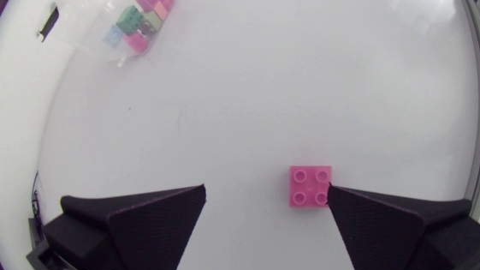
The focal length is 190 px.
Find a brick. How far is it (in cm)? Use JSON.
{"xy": [310, 186], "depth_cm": 13.6}
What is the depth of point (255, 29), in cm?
19.4
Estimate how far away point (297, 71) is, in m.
0.175
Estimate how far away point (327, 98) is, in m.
0.165
